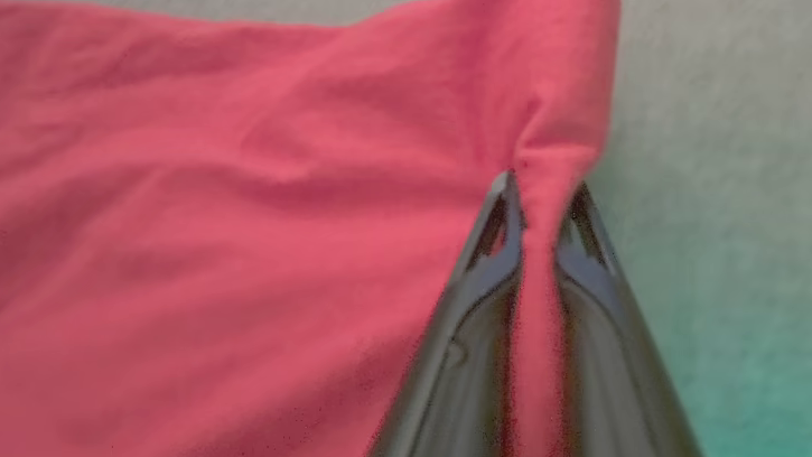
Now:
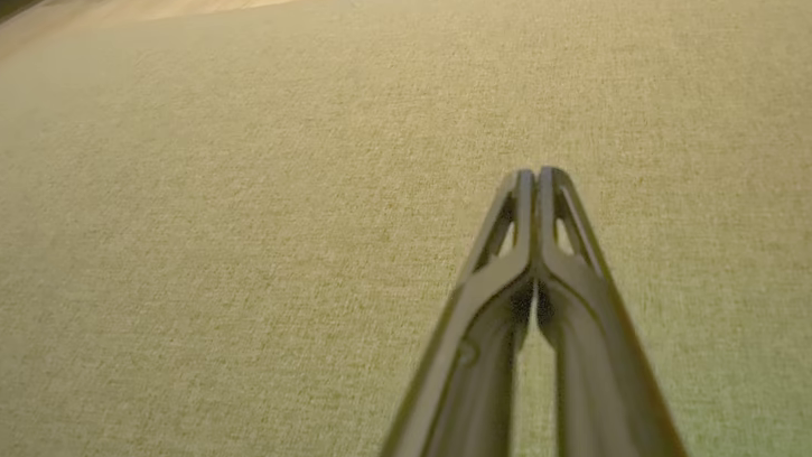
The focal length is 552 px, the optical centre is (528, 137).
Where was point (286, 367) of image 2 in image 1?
hidden
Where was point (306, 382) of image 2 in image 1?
hidden
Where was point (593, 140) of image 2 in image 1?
[800, 12]
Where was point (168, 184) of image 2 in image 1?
out of view
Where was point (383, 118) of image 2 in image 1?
out of view
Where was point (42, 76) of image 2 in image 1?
out of view
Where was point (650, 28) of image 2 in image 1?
out of view
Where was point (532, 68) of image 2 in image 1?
out of view
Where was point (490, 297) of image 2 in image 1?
on the gripper
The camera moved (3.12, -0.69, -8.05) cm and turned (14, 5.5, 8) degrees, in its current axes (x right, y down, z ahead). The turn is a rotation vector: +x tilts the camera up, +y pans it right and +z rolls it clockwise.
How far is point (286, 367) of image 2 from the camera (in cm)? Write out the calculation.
Same point in image 1: hidden, so can't triangulate
Estimated depth ≈ 19.5 cm
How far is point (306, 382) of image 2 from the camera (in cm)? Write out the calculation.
Same point in image 1: hidden, so can't triangulate
Estimated depth ≈ 19.0 cm
